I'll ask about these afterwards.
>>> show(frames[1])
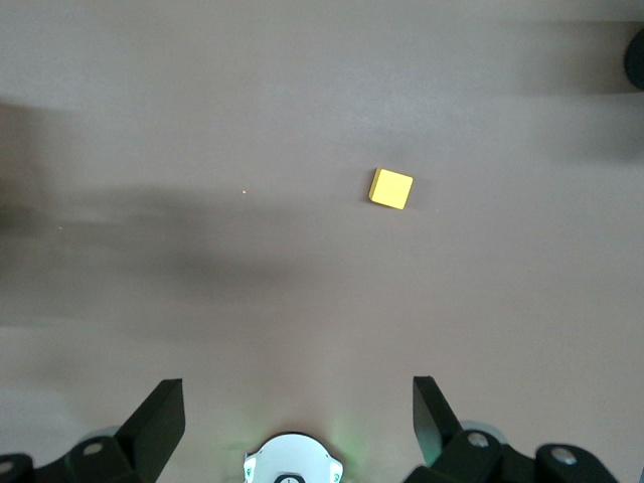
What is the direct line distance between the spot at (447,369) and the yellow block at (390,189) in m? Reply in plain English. Between the spot at (447,369) and the yellow block at (390,189), the distance is 0.352 metres.
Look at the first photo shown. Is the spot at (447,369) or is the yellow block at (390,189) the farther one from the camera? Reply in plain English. Of the pair the spot at (447,369) and the yellow block at (390,189), the one farther out is the spot at (447,369).
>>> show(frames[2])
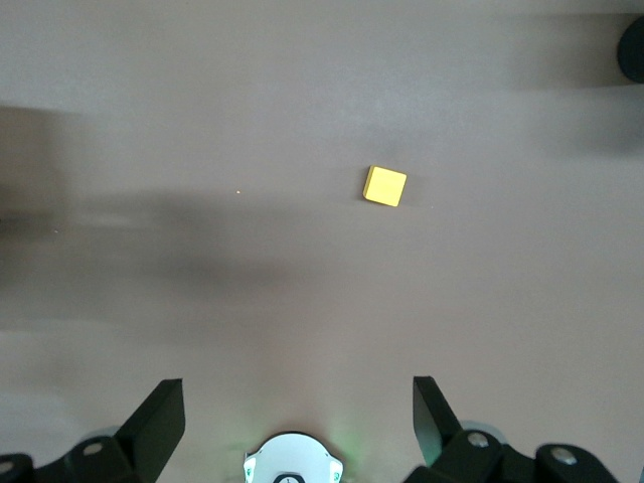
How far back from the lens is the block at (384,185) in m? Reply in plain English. The distance between the lens and the block at (384,185) is 0.575 metres.
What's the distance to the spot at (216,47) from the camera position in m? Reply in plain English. Relative to the camera, the spot at (216,47) sits at a depth of 0.577 metres.
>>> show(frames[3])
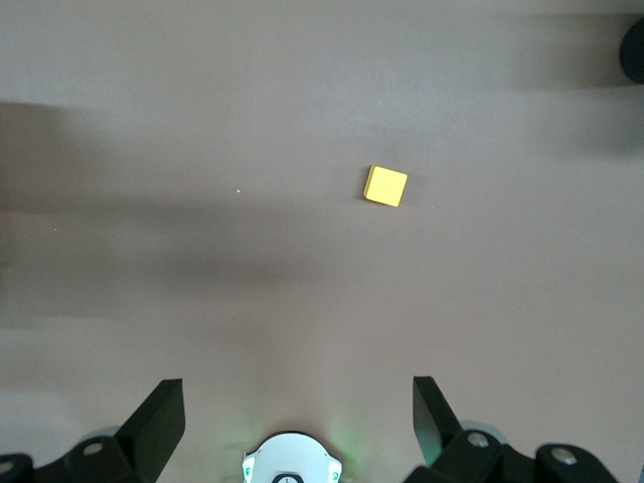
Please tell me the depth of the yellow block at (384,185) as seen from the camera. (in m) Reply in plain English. The z-distance from the camera to the yellow block at (384,185) is 0.573 metres.
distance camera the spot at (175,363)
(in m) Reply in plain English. The depth of the spot at (175,363) is 0.702 metres.
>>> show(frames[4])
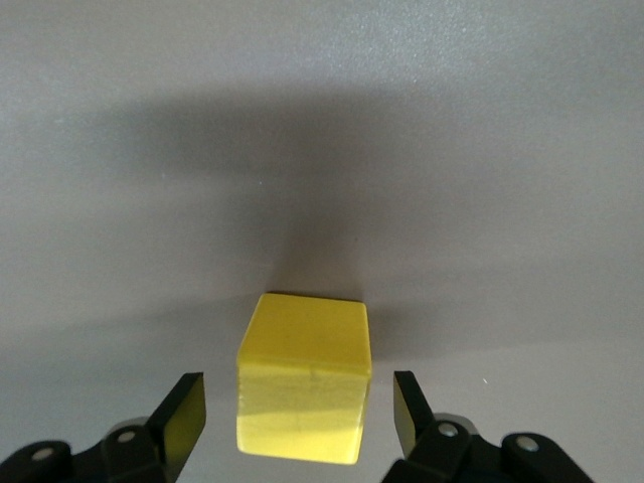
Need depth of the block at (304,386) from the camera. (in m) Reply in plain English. From the viewpoint of this photo, the block at (304,386) is 0.143 metres away.
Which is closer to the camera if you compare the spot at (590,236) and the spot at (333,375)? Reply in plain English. In the depth comparison of the spot at (590,236) and the spot at (333,375), the closer one is the spot at (333,375).
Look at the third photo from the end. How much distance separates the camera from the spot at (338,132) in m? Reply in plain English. From where the picture was taken, the spot at (338,132) is about 0.604 metres away.
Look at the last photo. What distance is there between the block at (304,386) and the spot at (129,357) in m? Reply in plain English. The distance from the block at (304,386) to the spot at (129,357) is 0.112 metres.
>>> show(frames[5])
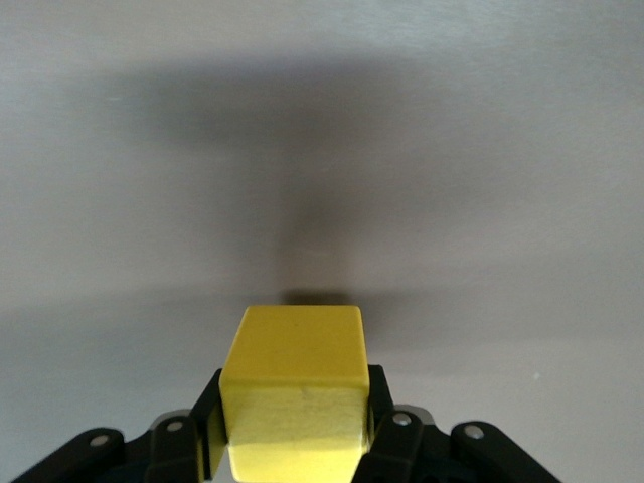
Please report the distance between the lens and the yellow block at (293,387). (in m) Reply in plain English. The camera is separated from the yellow block at (293,387) by 0.126 metres.
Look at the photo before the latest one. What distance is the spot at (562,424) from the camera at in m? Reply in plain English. The spot at (562,424) lies at roughly 0.203 metres from the camera.
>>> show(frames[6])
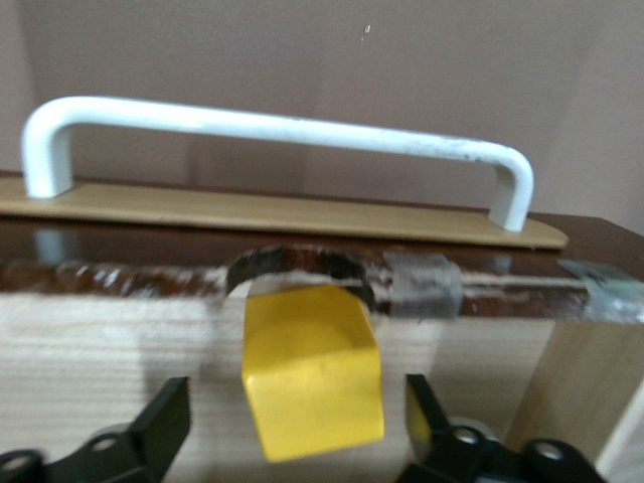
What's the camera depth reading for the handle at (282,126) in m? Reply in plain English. In camera coordinates, the handle at (282,126) has a depth of 0.118 metres.
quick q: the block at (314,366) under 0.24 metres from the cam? yes
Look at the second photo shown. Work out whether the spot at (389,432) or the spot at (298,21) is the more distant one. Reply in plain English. In terms of distance to the camera, between the spot at (389,432) and the spot at (298,21) the larger belongs to the spot at (389,432).
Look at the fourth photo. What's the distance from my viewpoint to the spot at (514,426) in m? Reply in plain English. Seen from the camera, the spot at (514,426) lies at a depth of 0.206 metres.
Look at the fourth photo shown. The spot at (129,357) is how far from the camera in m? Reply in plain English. The camera sees the spot at (129,357) at a depth of 0.202 metres.
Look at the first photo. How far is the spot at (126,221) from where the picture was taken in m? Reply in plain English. The camera depth at the spot at (126,221) is 0.642 metres.
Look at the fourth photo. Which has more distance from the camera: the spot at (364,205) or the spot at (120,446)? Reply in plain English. Ranking the spot at (120,446) and the spot at (364,205) by depth, the farther comes out as the spot at (364,205).
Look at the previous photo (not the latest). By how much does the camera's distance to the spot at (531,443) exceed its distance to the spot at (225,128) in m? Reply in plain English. How much farther the spot at (531,443) is than the spot at (225,128) from the camera: 0.059 metres.
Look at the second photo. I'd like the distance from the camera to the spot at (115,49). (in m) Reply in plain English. The camera depth at the spot at (115,49) is 0.579 metres.
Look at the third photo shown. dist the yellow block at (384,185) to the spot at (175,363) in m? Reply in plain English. Going straight from the yellow block at (384,185) to the spot at (175,363) covers 0.487 metres.
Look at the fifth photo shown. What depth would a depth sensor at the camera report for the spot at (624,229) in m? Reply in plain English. The distance from the camera to the spot at (624,229) is 0.162 metres.
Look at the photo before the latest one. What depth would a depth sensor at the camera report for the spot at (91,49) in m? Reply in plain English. The z-distance from the camera to the spot at (91,49) is 0.146 metres.
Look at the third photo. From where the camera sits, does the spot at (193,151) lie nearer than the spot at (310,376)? yes
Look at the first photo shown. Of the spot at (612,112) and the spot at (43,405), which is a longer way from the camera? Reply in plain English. Of the spot at (612,112) and the spot at (43,405), the more remote from the camera is the spot at (43,405).
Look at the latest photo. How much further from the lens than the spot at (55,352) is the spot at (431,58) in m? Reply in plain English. The range offset of the spot at (431,58) beyond the spot at (55,352) is 0.084 metres.
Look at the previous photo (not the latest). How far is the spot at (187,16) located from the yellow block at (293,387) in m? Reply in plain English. The Euclidean distance from the spot at (187,16) to the yellow block at (293,387) measures 0.136 metres.
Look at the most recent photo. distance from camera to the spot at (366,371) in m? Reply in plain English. The camera is separated from the spot at (366,371) by 0.139 metres.
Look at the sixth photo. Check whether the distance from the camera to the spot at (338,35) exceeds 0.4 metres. no
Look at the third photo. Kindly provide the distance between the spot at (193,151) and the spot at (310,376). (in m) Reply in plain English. Going straight from the spot at (193,151) to the spot at (310,376) covers 0.436 metres.
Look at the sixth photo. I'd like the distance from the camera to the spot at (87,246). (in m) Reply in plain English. The depth of the spot at (87,246) is 0.100 metres.
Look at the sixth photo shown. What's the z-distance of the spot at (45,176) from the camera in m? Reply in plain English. The z-distance from the camera to the spot at (45,176) is 0.114 metres.
